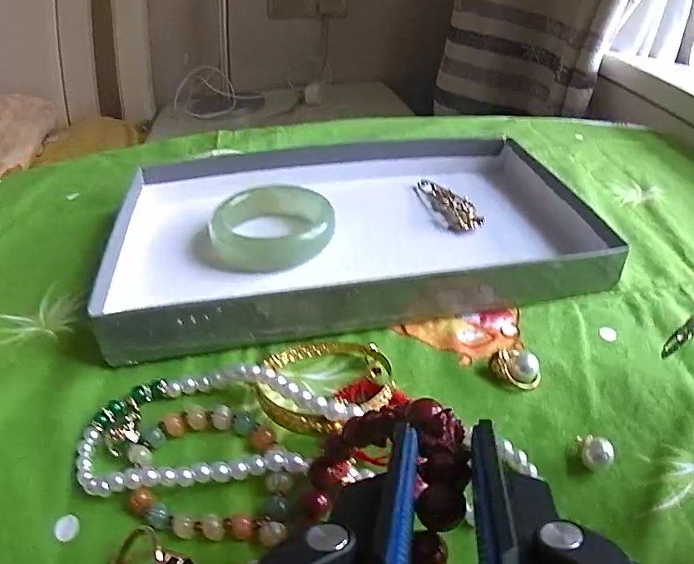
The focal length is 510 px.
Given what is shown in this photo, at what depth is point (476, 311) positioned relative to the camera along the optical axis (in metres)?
0.264

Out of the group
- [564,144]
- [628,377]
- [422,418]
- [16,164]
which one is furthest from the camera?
[16,164]

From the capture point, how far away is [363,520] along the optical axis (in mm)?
80

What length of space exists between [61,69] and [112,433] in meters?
1.047

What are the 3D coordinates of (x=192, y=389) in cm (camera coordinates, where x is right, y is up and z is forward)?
(-7.2, -4.7, 22.4)

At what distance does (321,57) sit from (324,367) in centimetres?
100.8

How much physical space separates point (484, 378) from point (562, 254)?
125 millimetres

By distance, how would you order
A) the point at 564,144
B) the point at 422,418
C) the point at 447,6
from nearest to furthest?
the point at 422,418 < the point at 564,144 < the point at 447,6

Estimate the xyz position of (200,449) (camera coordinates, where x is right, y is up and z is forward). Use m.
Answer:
(-0.064, -0.068, 0.201)

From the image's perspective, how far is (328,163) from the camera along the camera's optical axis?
380mm

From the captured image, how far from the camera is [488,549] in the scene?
70mm

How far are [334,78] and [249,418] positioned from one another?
105.2 cm

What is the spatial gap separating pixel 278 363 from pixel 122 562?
117 millimetres

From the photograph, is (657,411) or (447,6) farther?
(447,6)

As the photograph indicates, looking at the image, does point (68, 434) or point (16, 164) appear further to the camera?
point (16, 164)

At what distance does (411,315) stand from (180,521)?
148mm

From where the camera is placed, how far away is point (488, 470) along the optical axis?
89mm

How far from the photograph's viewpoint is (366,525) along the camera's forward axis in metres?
0.079

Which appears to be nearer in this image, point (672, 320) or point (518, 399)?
point (518, 399)

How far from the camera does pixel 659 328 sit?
9.96 inches

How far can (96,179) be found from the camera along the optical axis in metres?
0.409

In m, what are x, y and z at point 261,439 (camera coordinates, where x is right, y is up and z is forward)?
(-0.036, -0.063, 0.200)

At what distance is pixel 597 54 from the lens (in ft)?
1.956
